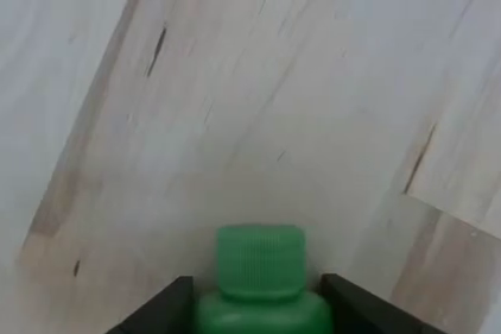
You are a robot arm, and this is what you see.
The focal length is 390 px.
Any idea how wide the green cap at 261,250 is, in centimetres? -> around 2 cm
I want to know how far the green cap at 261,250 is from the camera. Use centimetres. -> around 9 cm
